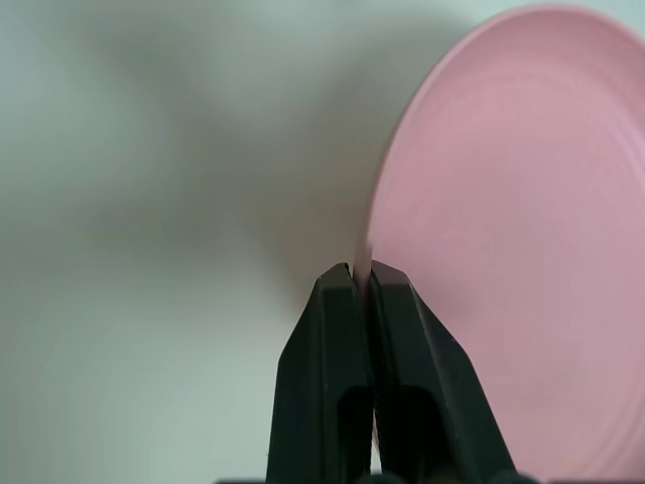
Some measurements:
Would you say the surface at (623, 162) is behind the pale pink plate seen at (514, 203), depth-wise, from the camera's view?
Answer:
Yes.
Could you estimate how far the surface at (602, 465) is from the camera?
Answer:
0.15 m.
